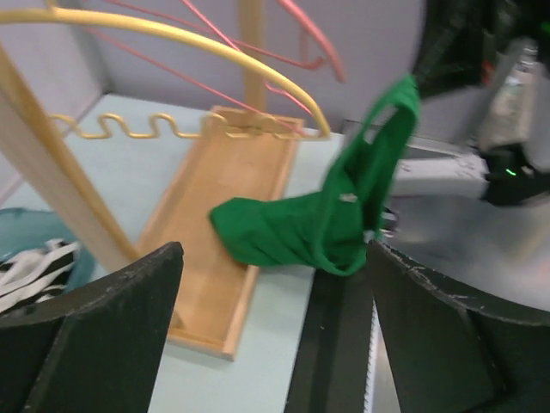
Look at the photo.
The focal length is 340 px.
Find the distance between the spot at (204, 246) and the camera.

Around 67.2 cm.

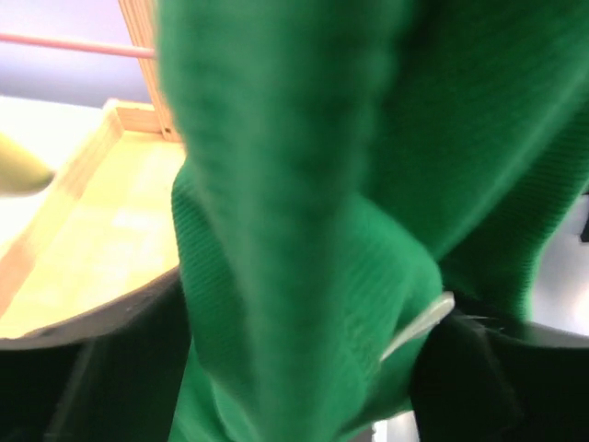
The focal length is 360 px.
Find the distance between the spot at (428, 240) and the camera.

Around 8.0 cm.

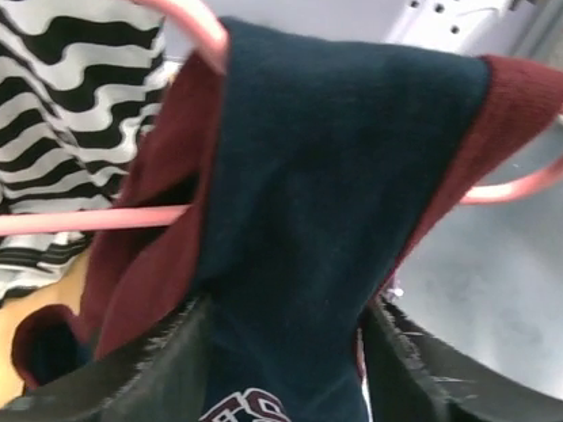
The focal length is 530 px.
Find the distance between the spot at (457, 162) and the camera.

Around 11.3 cm.

